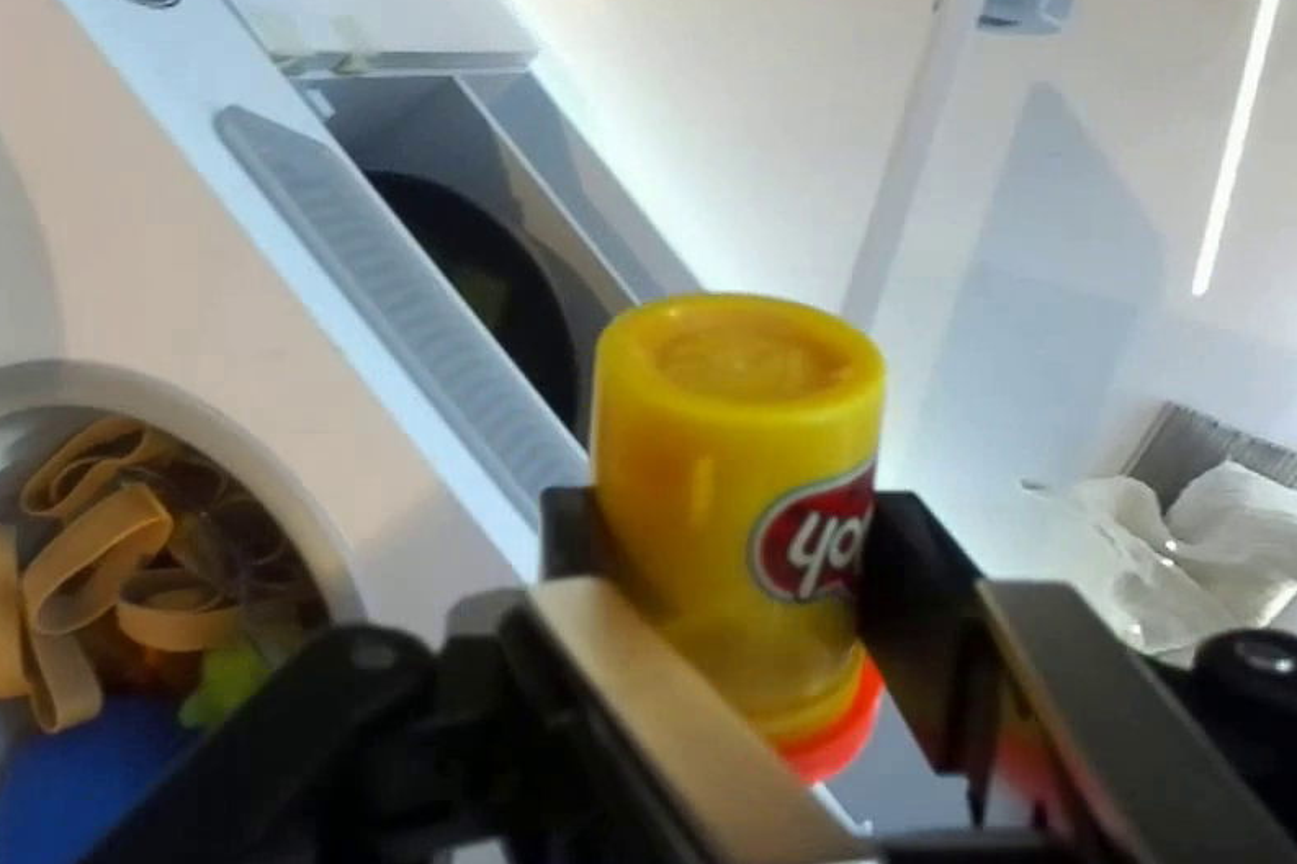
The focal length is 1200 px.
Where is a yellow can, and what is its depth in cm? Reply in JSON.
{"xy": [741, 375], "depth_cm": 14.7}
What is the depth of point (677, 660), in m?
0.116
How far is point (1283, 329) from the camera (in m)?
0.616
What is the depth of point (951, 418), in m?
0.675
